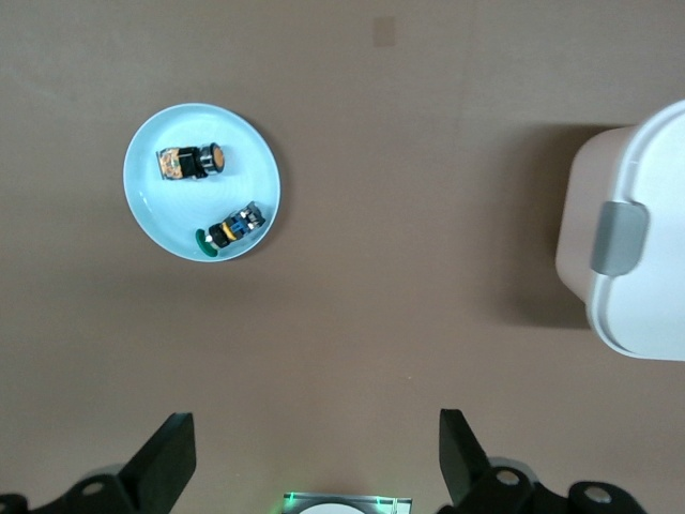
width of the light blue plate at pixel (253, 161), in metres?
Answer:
0.184 m.
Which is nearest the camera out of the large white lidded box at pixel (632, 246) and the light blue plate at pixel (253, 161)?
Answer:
The large white lidded box.
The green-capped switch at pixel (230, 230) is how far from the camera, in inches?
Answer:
18.8 in.
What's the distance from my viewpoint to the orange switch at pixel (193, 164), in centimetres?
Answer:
46.5 cm.
